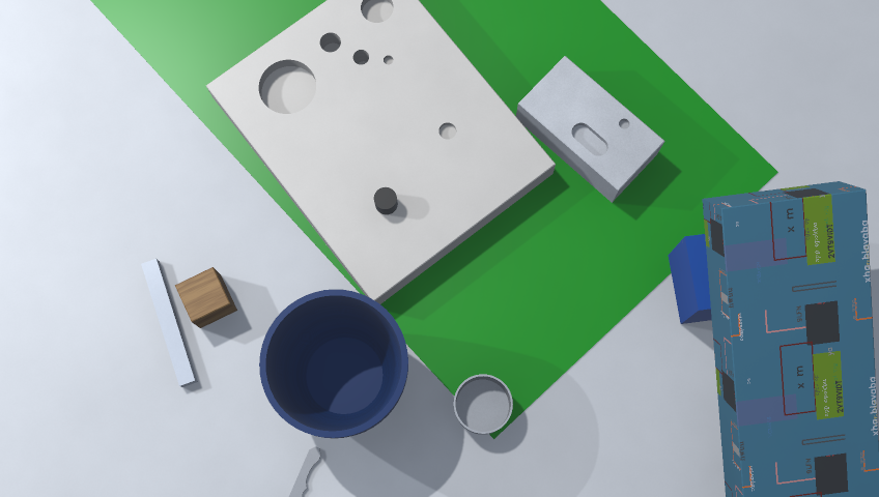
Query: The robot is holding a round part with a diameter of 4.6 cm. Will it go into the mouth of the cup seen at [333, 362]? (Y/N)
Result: Y
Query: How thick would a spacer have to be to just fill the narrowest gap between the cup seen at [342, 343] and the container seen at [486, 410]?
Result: 3.0 cm
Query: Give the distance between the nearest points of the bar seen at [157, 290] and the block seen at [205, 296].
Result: 0.8 cm
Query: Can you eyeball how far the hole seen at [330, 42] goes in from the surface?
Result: 1.5 cm
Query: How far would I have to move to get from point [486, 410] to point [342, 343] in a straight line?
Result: 9.0 cm
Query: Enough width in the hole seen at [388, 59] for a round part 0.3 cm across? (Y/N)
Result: Y
